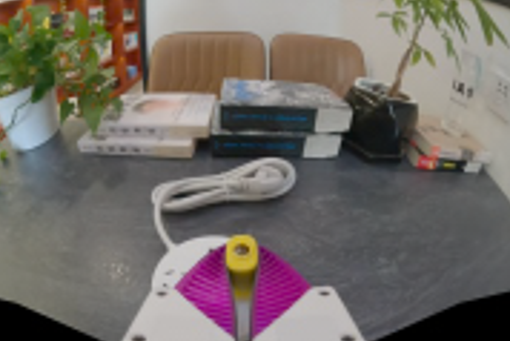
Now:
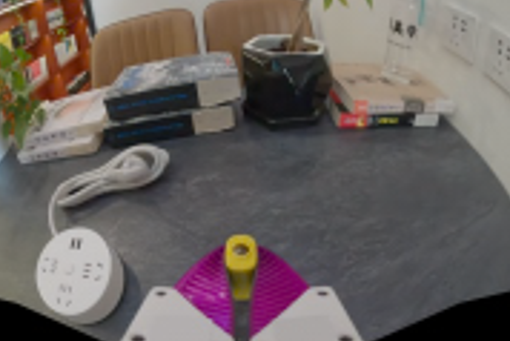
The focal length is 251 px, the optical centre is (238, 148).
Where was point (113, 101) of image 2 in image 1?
[230, 109]
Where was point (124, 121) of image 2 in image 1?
[236, 132]
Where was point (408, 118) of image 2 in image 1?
[461, 165]
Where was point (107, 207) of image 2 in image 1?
[227, 217]
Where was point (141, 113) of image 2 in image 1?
[256, 127]
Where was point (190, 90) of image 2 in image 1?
[310, 114]
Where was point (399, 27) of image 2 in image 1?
[462, 88]
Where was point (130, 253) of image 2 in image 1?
hidden
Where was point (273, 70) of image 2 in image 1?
[383, 110]
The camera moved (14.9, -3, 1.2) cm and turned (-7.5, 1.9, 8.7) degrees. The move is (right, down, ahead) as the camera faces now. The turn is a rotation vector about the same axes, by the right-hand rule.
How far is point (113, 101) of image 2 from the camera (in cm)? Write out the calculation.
Same point in image 1: (230, 109)
Lens distortion: too large to triangulate
Depth ≈ 33.0 cm
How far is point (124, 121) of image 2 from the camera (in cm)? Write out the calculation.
Same point in image 1: (236, 132)
Lens distortion: too large to triangulate
Depth ≈ 34.8 cm
